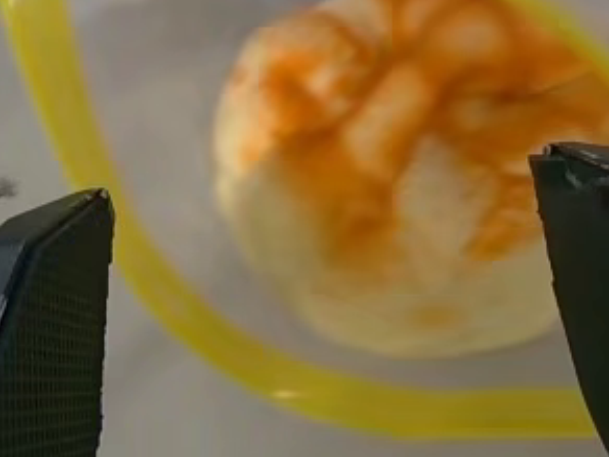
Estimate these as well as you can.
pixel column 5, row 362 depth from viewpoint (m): 0.066
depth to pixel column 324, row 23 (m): 0.152
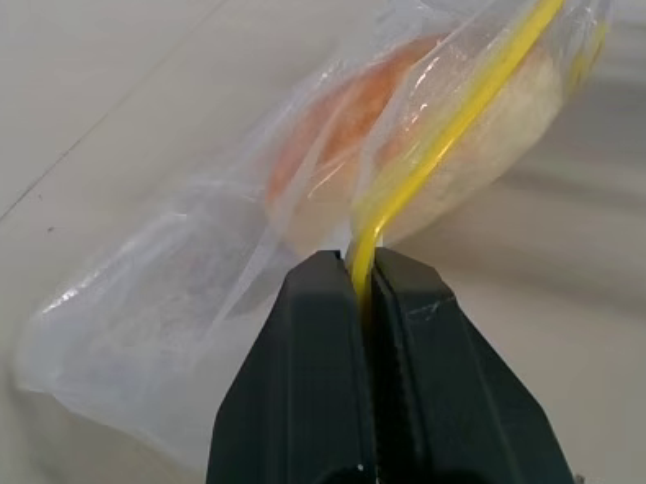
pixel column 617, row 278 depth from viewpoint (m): 0.203
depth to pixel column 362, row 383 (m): 0.067
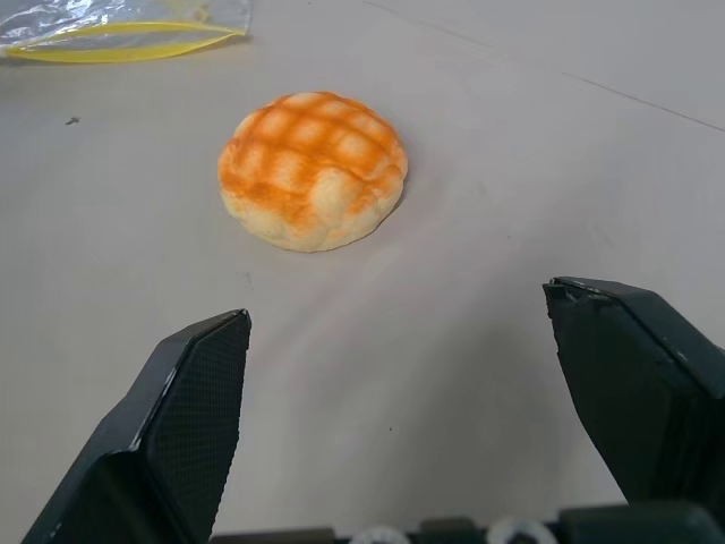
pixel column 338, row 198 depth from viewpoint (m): 0.199
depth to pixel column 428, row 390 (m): 0.174
